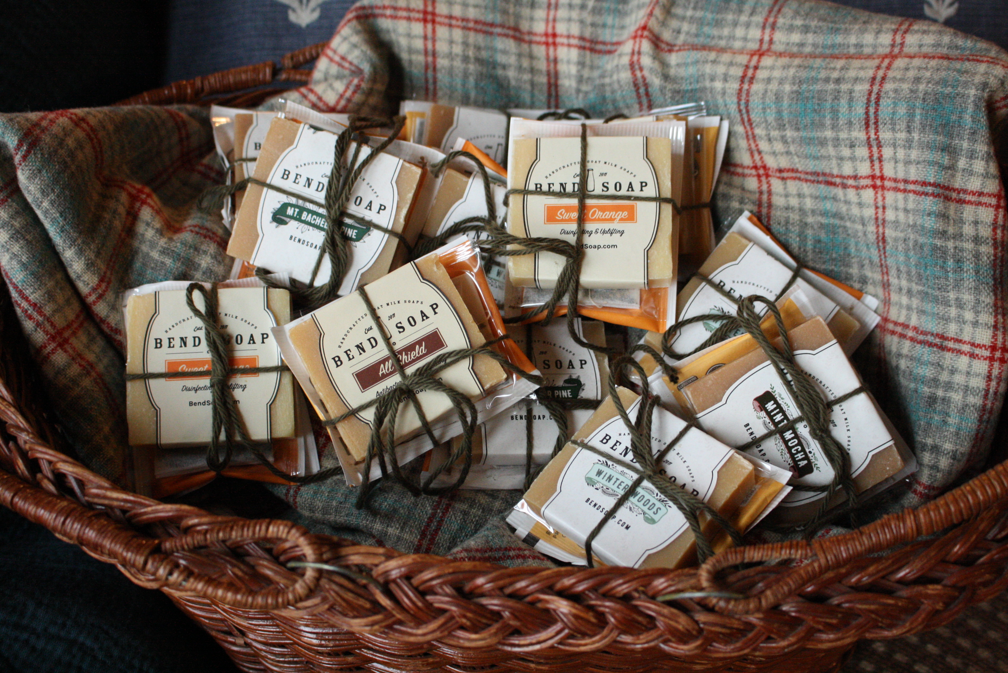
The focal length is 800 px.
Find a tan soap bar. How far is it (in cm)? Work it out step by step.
Location: (647, 509)
Endpoints: (524, 497), (754, 480)
Span in the image = √((754 - 524)² + (497 - 480)²) = 231 px
Real span ≈ 8.2 cm
Depth = focal length × real span / span in the image = 800 × 8.2 / 231 = 28.4 cm
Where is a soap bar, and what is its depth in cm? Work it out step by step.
Location: (773, 404)
Endpoints: (711, 372), (904, 470)
Span in the image = √((904 - 711)² + (470 - 372)²) = 216 px
Real span ≈ 8.1 cm
Depth = focal length × real span / span in the image = 800 × 8.1 / 216 = 30.0 cm
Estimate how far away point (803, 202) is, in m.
0.339
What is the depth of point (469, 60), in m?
0.390
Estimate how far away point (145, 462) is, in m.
0.320
